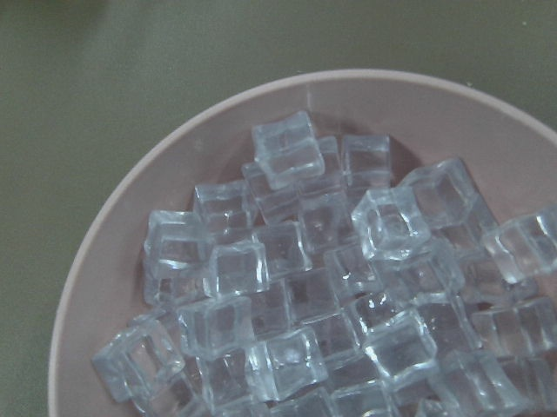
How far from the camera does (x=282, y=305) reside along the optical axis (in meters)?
0.17

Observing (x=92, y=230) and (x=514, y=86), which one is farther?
(x=514, y=86)

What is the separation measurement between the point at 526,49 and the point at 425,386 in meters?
0.20

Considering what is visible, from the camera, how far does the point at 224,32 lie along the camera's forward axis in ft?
0.87

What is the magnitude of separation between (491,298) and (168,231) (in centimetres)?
13.0

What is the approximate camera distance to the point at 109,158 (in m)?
0.26

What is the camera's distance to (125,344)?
15.9cm

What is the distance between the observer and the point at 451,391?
0.498 feet

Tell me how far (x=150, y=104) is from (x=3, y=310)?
0.16 m

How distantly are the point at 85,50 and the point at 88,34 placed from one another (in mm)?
13

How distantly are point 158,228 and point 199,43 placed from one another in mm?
156

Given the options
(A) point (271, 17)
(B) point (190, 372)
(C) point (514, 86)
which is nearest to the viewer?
(B) point (190, 372)

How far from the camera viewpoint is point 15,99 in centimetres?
28.0

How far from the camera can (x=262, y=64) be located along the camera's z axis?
25.7 centimetres

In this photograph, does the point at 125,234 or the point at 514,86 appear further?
the point at 514,86

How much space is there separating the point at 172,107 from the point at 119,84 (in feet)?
0.14

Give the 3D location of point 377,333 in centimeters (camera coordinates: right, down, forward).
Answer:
(3.8, 4.8, 15.8)

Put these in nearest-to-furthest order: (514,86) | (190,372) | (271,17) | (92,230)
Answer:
(92,230) → (190,372) → (514,86) → (271,17)

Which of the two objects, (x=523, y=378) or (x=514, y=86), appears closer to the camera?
(x=523, y=378)

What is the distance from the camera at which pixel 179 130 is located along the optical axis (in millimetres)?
149

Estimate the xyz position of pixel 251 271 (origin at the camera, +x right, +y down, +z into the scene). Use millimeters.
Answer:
(-11, 26, 172)

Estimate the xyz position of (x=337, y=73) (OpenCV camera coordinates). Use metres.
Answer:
(0.021, -0.049, 0.143)

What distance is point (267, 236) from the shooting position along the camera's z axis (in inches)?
6.80
